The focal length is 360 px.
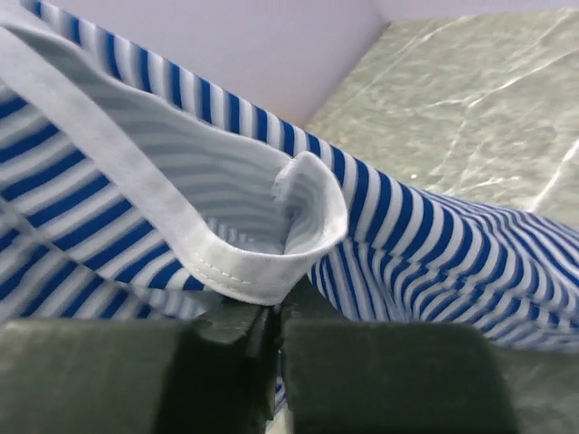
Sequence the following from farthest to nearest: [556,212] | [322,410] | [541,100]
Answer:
[541,100] → [556,212] → [322,410]

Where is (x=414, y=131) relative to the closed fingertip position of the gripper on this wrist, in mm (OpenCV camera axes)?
(169, -135, 344)

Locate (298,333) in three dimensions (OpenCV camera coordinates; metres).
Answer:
(0.000, 0.011, 0.034)

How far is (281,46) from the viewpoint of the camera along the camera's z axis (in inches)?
27.29

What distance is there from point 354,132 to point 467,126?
19.6 cm

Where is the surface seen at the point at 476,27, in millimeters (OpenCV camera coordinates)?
(267, -280, 523)

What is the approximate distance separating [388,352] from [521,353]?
312mm

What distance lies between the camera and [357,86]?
66.4cm

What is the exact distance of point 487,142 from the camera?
1.324 feet

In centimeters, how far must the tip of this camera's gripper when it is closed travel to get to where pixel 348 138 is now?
47.5

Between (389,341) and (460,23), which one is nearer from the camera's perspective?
(389,341)

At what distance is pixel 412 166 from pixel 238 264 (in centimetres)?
40.9

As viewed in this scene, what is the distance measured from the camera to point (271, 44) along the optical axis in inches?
26.95

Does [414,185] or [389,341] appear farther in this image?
[414,185]

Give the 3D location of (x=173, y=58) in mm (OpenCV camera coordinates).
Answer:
(-220, -279, 628)

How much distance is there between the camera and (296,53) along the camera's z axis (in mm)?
710

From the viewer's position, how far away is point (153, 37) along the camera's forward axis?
0.604 m

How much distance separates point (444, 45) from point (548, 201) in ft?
1.112

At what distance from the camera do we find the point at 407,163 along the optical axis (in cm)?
47.0

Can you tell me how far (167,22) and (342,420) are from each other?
70.8 cm

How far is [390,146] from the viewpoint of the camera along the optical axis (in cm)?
51.0

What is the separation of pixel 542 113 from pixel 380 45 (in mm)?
396

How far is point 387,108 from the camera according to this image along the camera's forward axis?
1.851 ft

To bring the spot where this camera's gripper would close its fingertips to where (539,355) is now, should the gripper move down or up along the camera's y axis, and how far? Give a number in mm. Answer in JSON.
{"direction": "down", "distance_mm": 89}

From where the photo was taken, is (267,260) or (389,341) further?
(267,260)

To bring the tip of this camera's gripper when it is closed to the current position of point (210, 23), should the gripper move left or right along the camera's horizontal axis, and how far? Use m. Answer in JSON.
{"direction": "left", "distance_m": 0.149}

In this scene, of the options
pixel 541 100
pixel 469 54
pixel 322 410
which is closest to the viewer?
pixel 322 410
